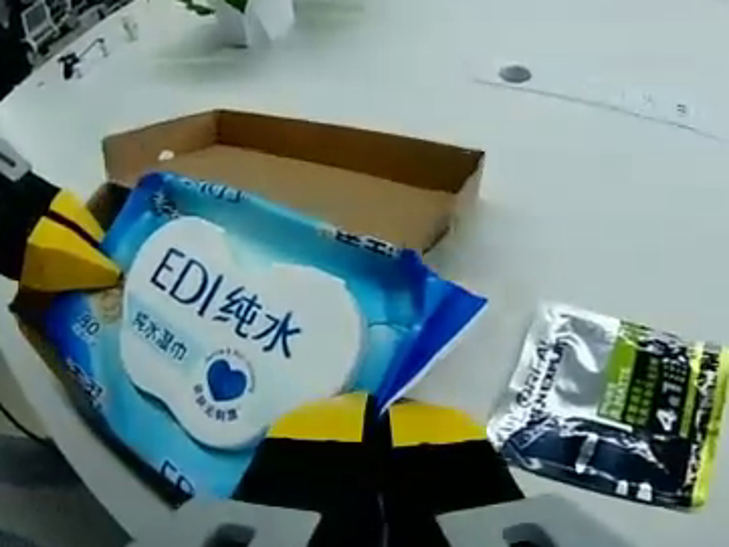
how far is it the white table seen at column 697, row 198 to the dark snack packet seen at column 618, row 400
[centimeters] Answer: 21.5 centimetres
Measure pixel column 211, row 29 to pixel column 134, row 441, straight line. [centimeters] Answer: 90.6 centimetres
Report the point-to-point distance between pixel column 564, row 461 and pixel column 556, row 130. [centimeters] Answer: 31.7 centimetres
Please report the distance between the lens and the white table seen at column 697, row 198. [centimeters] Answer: 29.9 centimetres
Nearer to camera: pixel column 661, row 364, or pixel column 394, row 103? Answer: Pixel column 661, row 364
